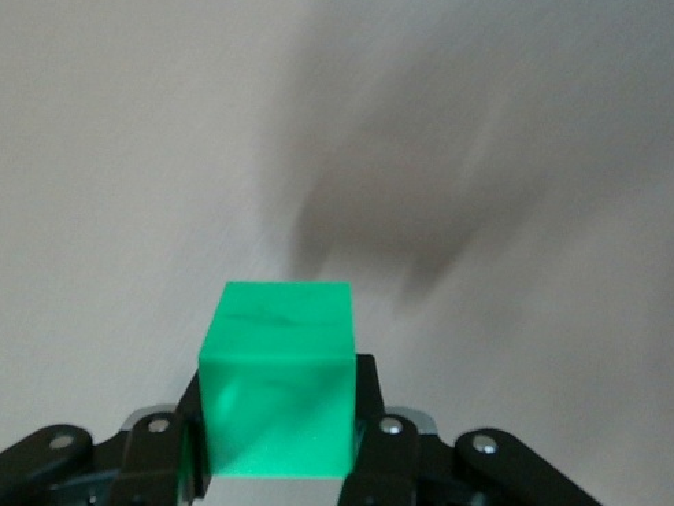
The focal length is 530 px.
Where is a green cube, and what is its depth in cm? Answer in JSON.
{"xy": [278, 380], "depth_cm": 11.4}
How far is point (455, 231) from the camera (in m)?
0.184
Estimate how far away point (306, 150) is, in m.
0.187
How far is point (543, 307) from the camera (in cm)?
18.4
